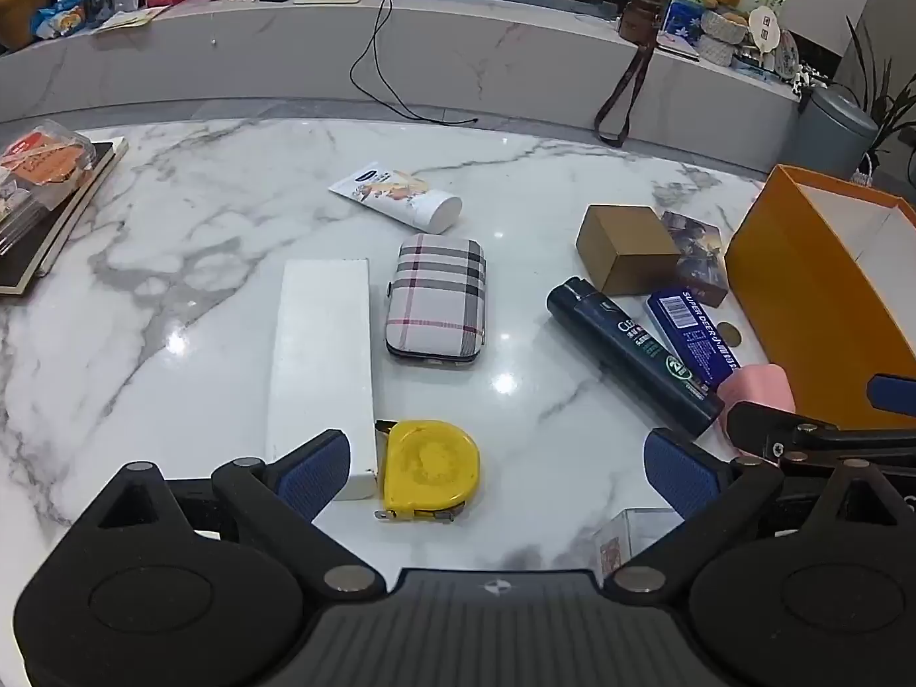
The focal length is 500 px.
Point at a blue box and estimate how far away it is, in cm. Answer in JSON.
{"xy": [684, 321], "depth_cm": 34.5}
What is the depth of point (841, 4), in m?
1.16
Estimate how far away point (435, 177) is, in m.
0.44
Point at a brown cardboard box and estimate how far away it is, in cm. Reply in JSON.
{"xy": [628, 253], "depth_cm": 33.9}
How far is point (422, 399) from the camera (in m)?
0.29
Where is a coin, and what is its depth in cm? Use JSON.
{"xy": [727, 330], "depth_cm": 36.7}
